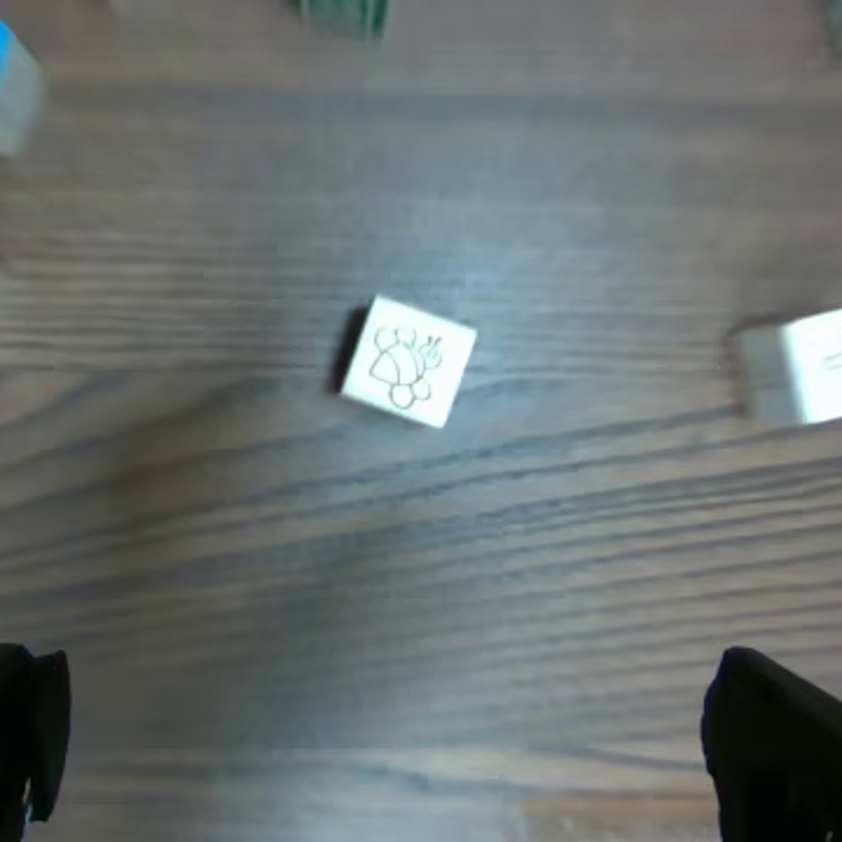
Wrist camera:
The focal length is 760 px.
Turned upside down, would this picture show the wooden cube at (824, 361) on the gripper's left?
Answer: yes
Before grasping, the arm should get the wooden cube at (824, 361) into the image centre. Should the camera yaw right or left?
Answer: right
